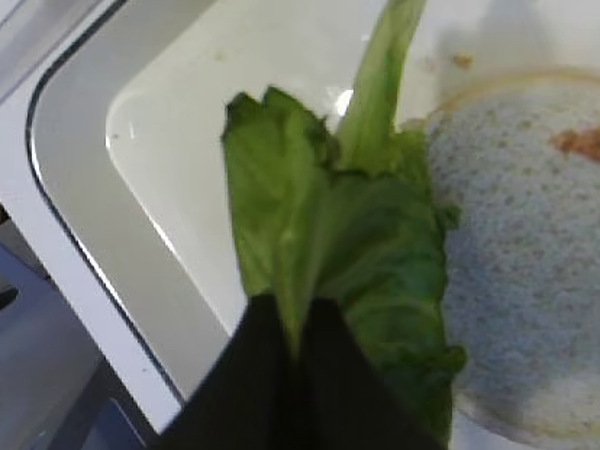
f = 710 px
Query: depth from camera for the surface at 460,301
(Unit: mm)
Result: 184 mm
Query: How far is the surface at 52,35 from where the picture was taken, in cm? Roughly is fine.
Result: 22 cm
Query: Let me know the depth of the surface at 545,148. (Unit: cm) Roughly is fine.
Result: 17 cm
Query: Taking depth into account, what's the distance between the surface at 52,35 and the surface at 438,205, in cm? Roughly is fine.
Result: 13 cm
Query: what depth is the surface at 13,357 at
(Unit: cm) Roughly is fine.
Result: 52 cm
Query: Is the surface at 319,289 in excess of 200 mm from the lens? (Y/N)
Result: N
